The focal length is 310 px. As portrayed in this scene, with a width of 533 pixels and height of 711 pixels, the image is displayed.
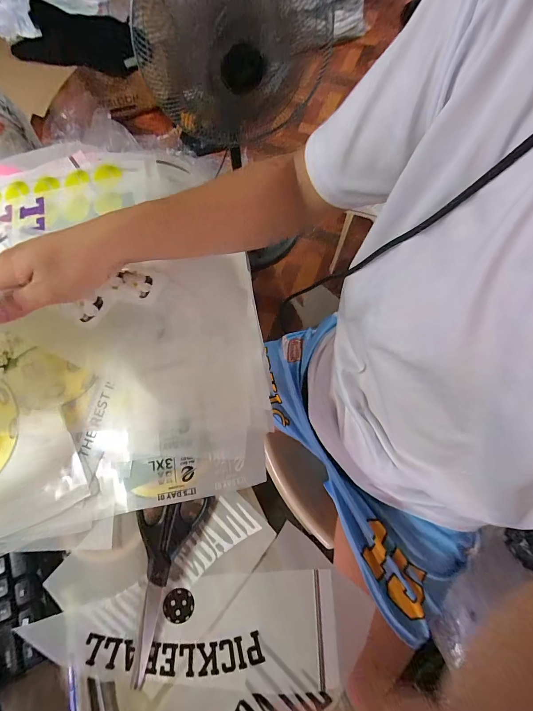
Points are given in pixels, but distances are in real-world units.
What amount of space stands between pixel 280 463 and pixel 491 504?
35.7 cm

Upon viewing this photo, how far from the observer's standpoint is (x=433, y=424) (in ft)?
1.228

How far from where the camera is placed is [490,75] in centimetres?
17.5

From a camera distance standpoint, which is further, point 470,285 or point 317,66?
point 317,66

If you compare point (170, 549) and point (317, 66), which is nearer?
point (170, 549)

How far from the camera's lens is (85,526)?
1.006ft

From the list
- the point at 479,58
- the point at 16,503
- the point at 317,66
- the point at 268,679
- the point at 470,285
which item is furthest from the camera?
the point at 317,66

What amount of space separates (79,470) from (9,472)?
0.072 meters

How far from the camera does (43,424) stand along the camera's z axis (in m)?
0.326

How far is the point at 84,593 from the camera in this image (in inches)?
11.52

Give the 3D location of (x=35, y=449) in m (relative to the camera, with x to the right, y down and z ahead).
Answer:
(-0.238, 0.097, 0.322)

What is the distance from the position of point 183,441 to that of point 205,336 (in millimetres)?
120

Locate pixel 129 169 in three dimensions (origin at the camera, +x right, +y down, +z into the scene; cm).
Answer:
(-17.4, -23.5, 39.6)

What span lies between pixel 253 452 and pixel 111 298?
0.718 ft

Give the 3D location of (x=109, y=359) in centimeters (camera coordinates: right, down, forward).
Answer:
(-15.9, 0.4, 31.8)

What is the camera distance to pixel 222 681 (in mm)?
279

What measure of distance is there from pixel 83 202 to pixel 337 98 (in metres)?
2.408

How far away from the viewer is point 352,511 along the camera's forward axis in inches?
19.84

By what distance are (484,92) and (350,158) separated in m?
0.104

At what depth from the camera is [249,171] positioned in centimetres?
31.7

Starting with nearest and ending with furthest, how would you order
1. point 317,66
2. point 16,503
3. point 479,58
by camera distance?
point 479,58
point 16,503
point 317,66

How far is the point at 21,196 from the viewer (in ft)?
1.274
